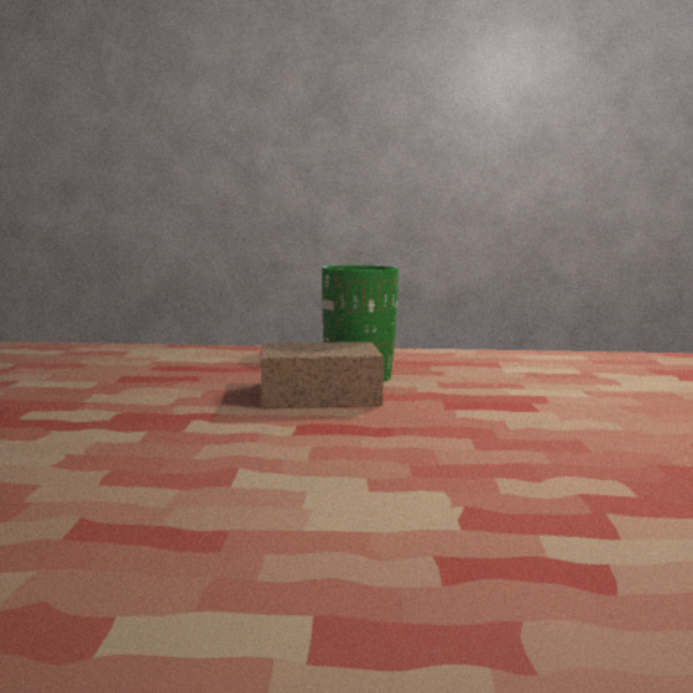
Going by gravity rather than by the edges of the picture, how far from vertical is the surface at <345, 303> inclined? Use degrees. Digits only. 1
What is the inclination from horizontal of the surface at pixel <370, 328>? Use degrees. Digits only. 88
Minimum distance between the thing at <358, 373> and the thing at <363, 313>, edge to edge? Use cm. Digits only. 0.5
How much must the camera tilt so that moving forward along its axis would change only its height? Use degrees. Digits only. 79
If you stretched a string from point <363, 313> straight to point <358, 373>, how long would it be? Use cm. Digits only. 7.5
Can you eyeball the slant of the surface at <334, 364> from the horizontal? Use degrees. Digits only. 89
